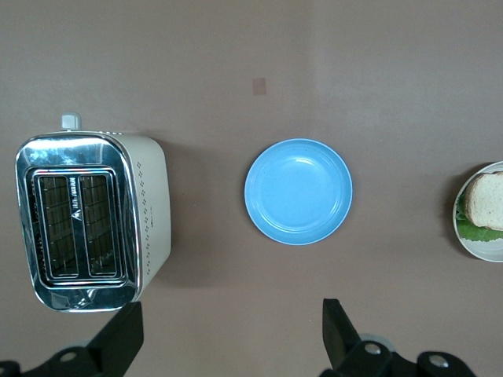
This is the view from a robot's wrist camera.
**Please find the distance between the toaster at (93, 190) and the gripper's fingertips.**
Close to 32.9 centimeters.

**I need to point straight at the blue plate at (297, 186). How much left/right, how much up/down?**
Jog 9.1 centimeters right and 3.6 centimeters up.

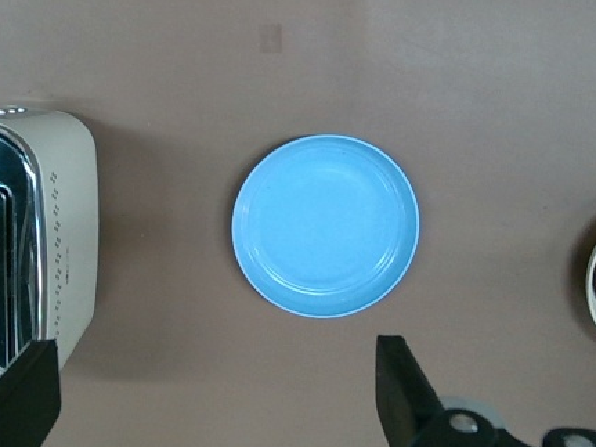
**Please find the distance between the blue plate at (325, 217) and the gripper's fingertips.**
Close to 42.5 centimeters.

